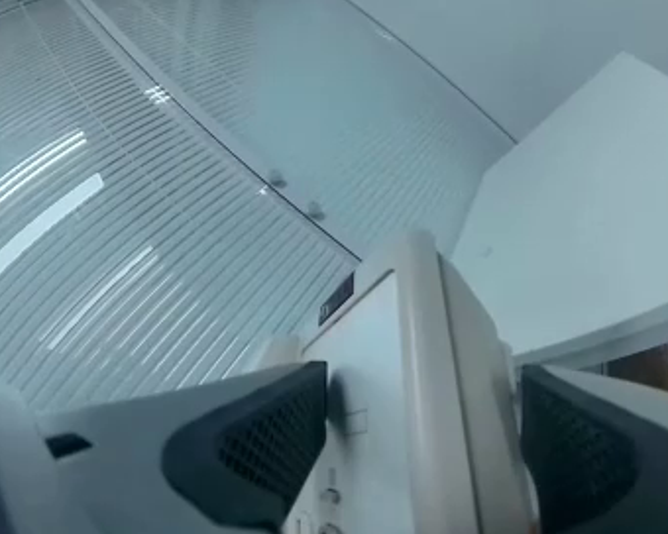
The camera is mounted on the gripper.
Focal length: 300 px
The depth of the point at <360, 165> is 776 mm.
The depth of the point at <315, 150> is 744 mm.
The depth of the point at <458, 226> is 815 mm.
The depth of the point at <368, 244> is 681 mm.
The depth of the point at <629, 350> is 202 mm.
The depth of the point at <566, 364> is 259 mm.
